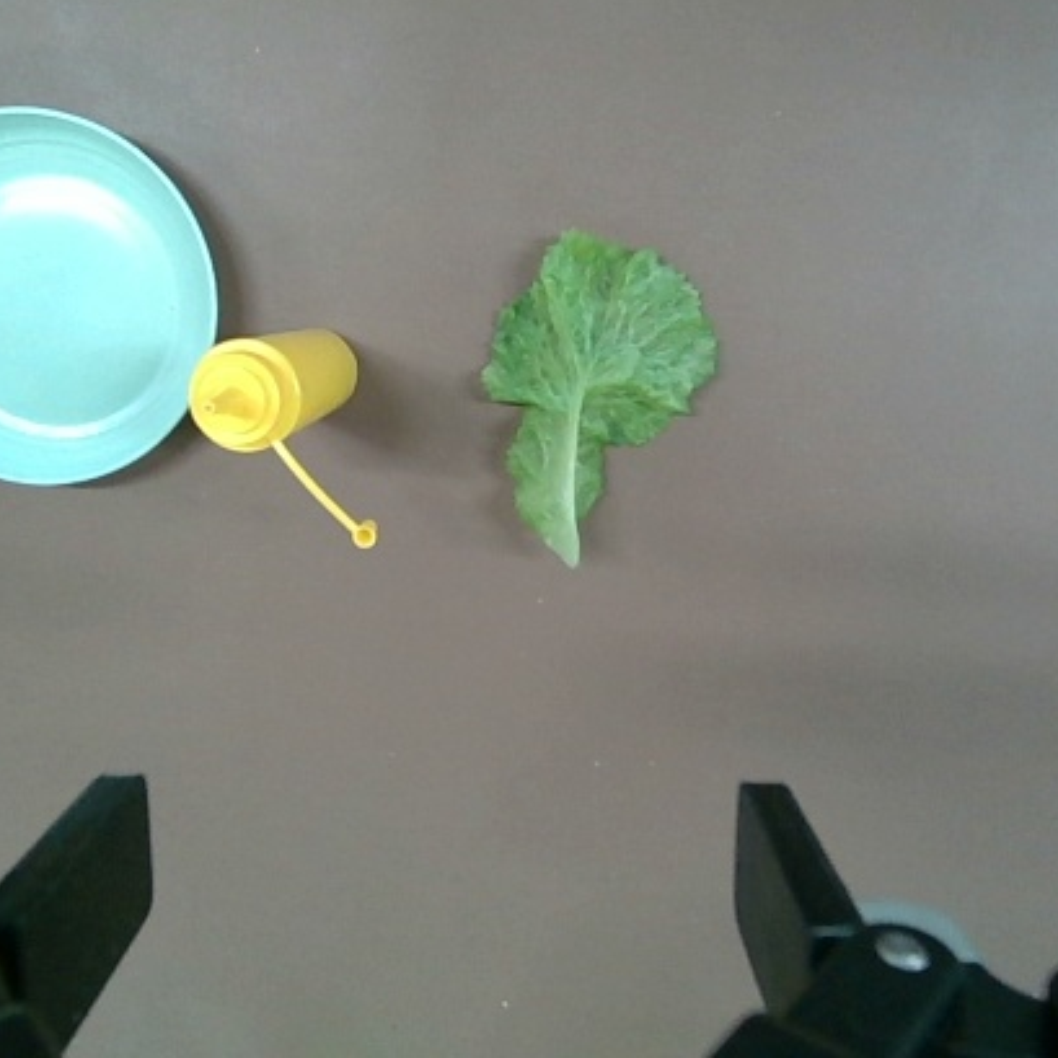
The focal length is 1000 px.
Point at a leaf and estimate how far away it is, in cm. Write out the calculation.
Location: (606, 347)
Endpoints: (512, 474), (664, 265)
Size in the image = √((664 − 512)² + (474 − 265)²) = 258 px
Actual size ≈ 13.8 cm
Depth = focal length × actual size / size in the image = 1000 × 13.8 / 258 = 53.5 cm
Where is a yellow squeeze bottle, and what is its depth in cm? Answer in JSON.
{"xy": [257, 386], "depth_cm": 40.3}
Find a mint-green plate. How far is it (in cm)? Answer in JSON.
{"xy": [32, 296], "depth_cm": 54.5}
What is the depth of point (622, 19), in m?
0.521
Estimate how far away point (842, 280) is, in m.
0.539
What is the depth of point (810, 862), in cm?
12.3
